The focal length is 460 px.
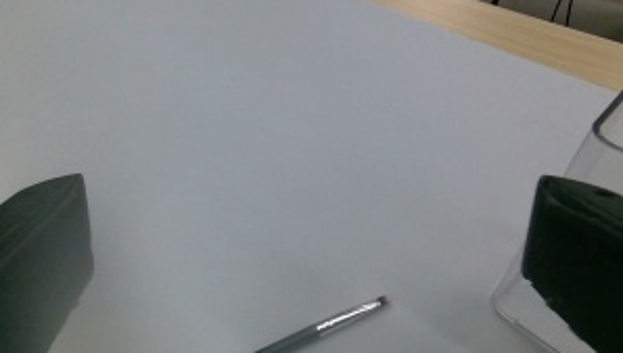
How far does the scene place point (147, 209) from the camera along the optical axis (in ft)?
0.784

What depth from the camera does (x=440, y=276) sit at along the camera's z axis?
216 millimetres

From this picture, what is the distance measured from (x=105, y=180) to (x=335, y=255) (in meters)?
0.138

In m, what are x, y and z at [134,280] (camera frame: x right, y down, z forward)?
(-0.084, 0.050, 0.211)

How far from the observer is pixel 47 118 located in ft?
0.951

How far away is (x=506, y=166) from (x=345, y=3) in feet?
0.675

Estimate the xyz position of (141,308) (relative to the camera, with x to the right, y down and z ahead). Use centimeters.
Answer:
(-7.8, 6.0, 20.2)

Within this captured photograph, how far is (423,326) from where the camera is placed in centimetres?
20.0

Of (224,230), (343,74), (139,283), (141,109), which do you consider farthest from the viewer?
(343,74)

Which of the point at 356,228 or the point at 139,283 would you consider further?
the point at 356,228

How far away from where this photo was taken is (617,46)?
384 mm

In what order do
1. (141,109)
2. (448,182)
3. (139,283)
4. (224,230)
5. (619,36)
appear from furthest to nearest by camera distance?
(619,36)
(141,109)
(448,182)
(224,230)
(139,283)

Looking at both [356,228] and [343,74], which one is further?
[343,74]

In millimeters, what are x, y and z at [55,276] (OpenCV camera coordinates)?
(-43, 17, 72)

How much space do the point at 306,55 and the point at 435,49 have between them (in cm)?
9.5

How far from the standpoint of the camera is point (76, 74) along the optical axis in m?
0.324

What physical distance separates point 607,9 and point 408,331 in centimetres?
147.4

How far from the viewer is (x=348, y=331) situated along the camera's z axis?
19.8cm

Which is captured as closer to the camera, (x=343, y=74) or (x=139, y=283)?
(x=139, y=283)

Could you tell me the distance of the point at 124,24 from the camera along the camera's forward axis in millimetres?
371

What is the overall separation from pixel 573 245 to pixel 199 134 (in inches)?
9.17

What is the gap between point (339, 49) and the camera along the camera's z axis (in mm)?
341

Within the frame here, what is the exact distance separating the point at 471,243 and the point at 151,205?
0.165m
